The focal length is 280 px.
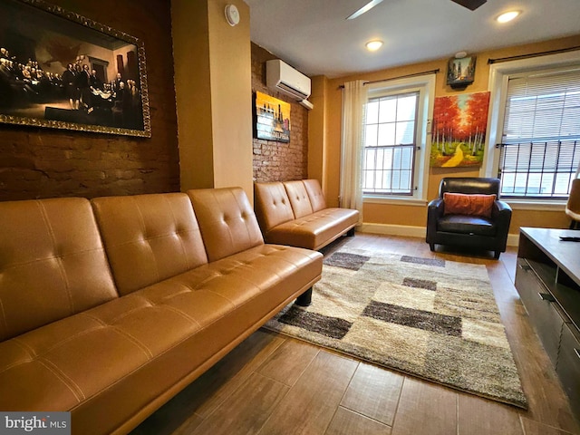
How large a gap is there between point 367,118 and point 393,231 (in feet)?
5.98

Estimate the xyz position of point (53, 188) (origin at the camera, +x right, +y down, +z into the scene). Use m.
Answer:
(-1.44, -0.18, 1.71)

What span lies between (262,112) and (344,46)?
48.9 inches

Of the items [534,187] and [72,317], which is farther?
[534,187]

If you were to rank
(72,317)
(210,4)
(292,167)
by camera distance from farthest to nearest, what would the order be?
(292,167)
(210,4)
(72,317)

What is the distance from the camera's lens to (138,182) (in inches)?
85.0

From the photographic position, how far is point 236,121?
8.27 feet

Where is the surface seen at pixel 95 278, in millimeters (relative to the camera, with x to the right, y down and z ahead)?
(-870, 274, 1255)

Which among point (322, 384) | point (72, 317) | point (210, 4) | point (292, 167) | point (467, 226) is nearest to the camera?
point (72, 317)

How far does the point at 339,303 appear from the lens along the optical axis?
83.4 inches

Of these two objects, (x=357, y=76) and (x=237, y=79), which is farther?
(x=357, y=76)

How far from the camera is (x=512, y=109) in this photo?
11.7ft

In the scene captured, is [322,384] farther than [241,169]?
No

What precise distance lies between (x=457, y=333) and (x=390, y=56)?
3.39 metres

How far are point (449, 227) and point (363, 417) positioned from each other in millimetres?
2692

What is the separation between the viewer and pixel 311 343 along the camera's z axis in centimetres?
164

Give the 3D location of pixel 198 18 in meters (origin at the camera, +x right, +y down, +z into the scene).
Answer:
(-0.71, -1.54, 2.17)

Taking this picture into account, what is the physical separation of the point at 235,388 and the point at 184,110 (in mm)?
2104

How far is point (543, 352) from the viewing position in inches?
60.4

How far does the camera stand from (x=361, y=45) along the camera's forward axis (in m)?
3.28

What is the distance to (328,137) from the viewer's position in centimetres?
461

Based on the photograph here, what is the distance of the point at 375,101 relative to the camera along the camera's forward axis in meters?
4.36

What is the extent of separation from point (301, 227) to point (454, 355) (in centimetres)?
167
